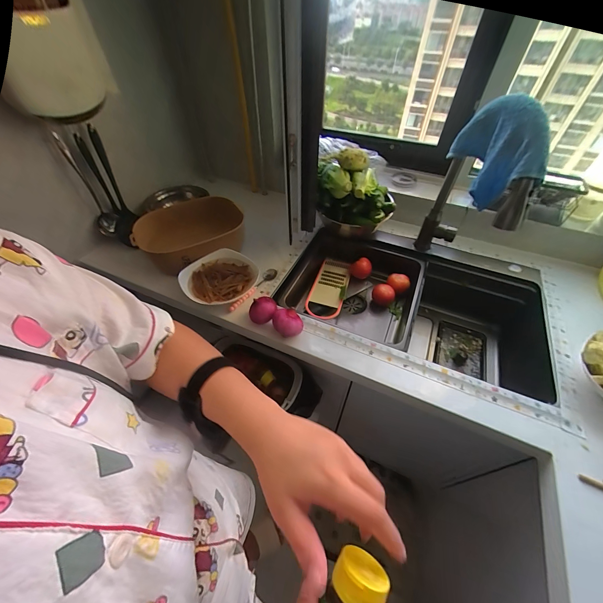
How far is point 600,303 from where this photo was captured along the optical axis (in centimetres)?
78.3

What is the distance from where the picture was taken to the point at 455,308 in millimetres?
953

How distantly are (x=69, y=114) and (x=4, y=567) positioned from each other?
913 mm

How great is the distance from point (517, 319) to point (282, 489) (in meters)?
0.959

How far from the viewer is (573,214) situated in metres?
0.858

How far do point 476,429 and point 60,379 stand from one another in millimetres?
661

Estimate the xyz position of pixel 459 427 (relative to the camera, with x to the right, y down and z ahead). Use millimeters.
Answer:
(337, 270, 582)

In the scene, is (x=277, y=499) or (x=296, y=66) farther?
(x=296, y=66)

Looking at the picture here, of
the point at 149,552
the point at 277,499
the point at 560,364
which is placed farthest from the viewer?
the point at 560,364

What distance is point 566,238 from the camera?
35.13 inches

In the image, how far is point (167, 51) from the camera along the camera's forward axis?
1011 mm

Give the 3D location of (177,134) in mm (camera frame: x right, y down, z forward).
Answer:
(-533, -719, 1177)

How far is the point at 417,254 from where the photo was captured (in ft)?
2.976

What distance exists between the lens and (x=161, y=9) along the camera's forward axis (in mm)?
934

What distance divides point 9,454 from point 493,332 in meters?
1.107

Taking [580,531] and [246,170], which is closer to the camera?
[580,531]

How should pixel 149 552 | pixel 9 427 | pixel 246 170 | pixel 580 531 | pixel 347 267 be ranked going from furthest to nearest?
1. pixel 246 170
2. pixel 347 267
3. pixel 580 531
4. pixel 149 552
5. pixel 9 427

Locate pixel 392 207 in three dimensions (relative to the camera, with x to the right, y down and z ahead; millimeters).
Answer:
(266, -274, 796)

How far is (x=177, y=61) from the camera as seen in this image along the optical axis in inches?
40.42

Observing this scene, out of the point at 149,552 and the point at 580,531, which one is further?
the point at 580,531

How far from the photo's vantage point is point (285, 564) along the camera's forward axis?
959 mm

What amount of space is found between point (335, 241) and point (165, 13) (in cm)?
97.9

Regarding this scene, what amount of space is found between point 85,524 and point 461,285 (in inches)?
40.39
